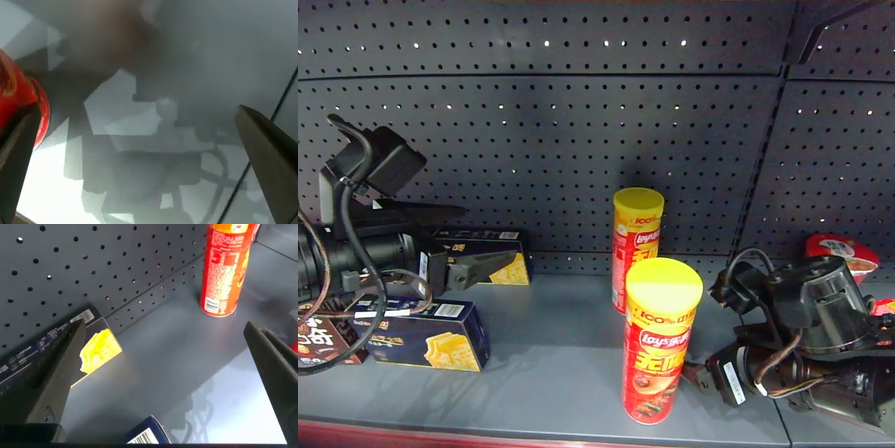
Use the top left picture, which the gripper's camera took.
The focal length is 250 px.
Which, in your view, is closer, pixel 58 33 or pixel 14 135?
pixel 14 135

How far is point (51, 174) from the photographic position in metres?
0.19

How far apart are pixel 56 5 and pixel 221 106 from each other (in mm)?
170

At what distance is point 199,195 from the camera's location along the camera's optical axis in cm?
20.6

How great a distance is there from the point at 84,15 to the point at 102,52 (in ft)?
0.13

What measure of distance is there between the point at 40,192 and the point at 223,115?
0.16m

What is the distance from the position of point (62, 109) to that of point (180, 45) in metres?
0.12

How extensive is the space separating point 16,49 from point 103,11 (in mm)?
83

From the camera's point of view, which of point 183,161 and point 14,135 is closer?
point 14,135

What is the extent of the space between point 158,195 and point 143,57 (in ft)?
0.38

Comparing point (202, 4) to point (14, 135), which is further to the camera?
point (202, 4)

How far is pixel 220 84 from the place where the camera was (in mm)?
230

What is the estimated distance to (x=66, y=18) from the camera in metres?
0.22

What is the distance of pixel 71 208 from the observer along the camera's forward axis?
18.9cm

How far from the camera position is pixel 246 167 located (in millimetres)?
217

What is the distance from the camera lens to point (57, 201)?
0.619 ft

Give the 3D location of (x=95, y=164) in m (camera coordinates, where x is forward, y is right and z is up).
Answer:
(0.198, -0.043, -0.042)

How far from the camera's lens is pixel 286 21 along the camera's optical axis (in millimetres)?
254

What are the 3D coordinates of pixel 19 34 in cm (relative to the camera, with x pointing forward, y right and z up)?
(21.0, -11.1, 6.7)

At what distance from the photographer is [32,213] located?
186mm

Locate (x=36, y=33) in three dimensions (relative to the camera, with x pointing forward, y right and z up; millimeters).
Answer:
(212, -97, 68)
